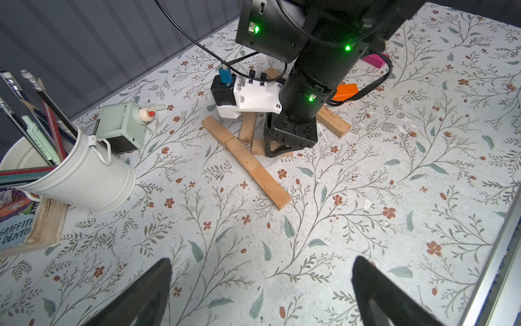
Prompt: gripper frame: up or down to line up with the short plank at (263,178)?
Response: To aim directly at the short plank at (263,178), the end effector must shift, in its own frame, down.

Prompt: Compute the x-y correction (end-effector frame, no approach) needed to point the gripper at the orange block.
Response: To aim the arm at the orange block, jog it 17.2 centimetres right and 4.1 centimetres up.

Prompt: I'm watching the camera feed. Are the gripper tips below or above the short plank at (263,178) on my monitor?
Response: The gripper tips appear below the short plank at (263,178) in the frame.

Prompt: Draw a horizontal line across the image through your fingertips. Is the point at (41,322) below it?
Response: Yep.

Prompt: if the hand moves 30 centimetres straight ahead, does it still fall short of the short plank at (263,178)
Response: nope

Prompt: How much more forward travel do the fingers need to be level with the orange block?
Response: The approach depth from the fingertips to the orange block is about 32.4 centimetres.

